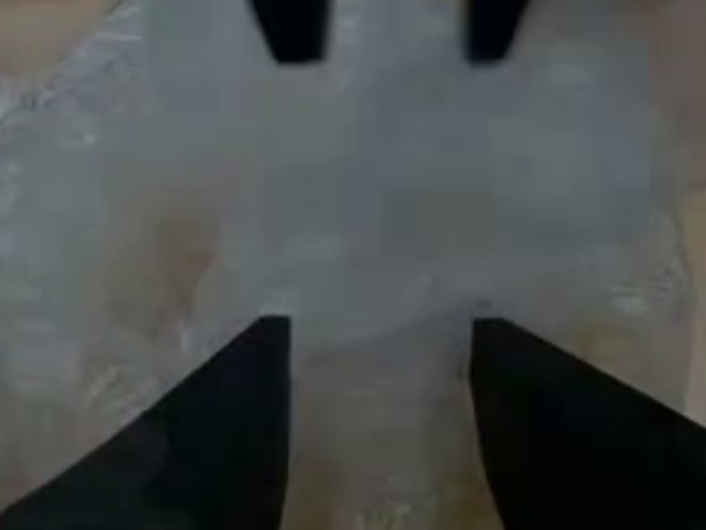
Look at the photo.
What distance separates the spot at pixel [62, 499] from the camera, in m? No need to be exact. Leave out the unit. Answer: 0.06
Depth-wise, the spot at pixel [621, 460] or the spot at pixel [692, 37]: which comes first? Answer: spot at pixel [621, 460]
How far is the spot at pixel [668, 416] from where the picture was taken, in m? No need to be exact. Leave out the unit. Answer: 0.08
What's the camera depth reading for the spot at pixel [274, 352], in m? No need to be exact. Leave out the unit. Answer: 0.09
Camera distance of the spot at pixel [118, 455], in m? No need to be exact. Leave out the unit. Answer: 0.07
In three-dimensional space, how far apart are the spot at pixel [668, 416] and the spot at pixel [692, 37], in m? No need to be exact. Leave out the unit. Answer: 0.32
